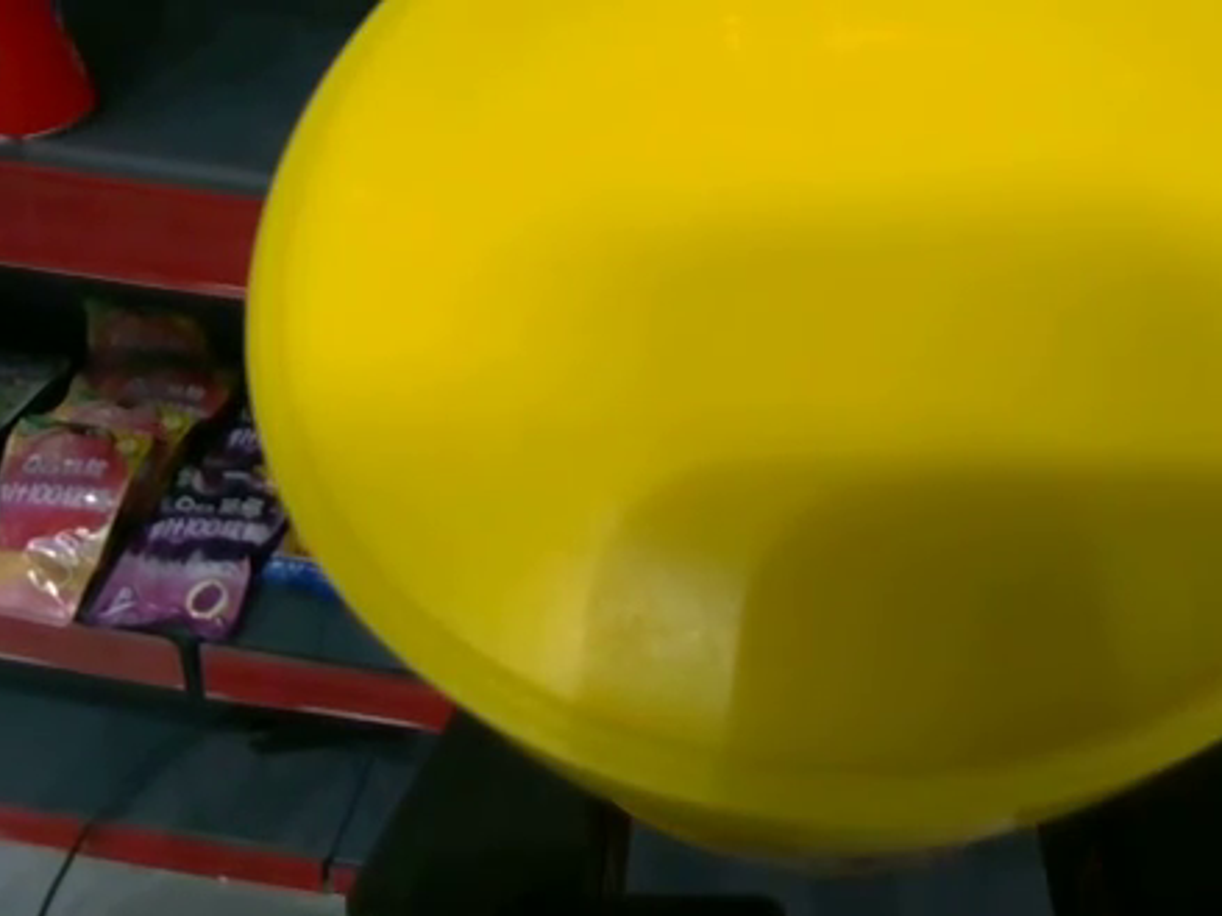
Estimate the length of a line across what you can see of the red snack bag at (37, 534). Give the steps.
Physical size ≈ 15.7 cm
Edge pixels: (2, 610), (90, 426)
Size in pixels = √((90 − 2)² + (610 − 426)²) = 204 px
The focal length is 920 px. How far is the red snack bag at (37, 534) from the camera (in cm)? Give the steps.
Distance = focal length × physical size / size in pixels = 920 × 15.7 / 204 = 70.8 cm
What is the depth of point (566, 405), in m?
0.065
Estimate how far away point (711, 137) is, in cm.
7.1
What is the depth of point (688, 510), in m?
0.062
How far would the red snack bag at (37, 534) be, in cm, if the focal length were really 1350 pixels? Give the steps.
Distance = focal length × physical size / size in pixels = 1350 × 15.7 / 204 = 103.9 cm
